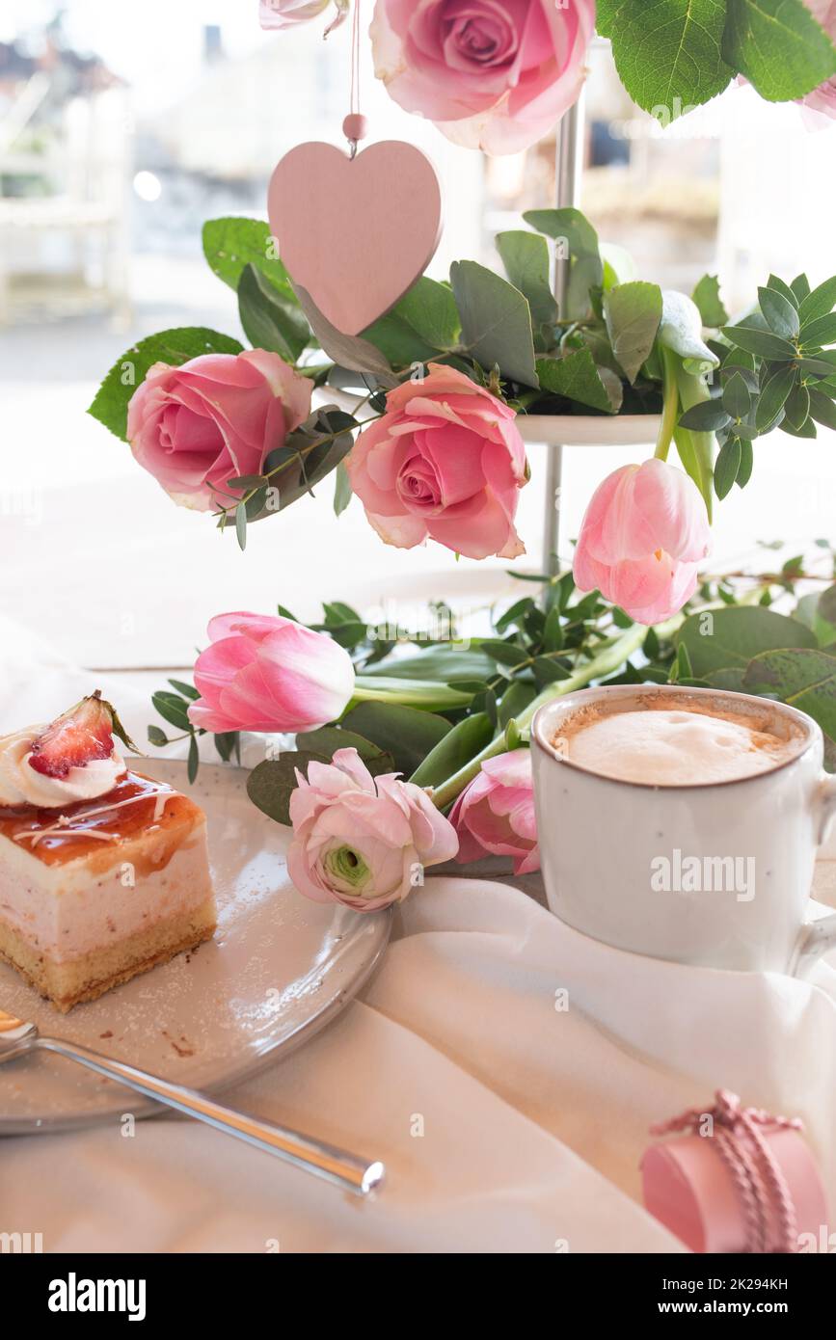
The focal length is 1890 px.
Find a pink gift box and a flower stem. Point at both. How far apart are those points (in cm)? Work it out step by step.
Pink gift box: pixel (715, 1192), depth ≈ 48.1 cm
Flower stem: pixel (556, 691), depth ≈ 68.7 cm
Gap across the image ≈ 12.8 cm
Depth gap = 68.7 − 48.1 = 20.6 cm
Distance = √(gap across the image² + depth gap²) = √(12.8² + 20.6²) = 24.3 cm
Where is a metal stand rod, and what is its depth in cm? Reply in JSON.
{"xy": [561, 281], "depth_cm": 71.9}
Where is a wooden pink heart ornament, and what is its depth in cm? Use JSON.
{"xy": [355, 226], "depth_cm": 61.0}
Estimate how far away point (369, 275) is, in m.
0.612
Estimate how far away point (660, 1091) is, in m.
0.547
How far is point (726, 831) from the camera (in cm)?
52.9
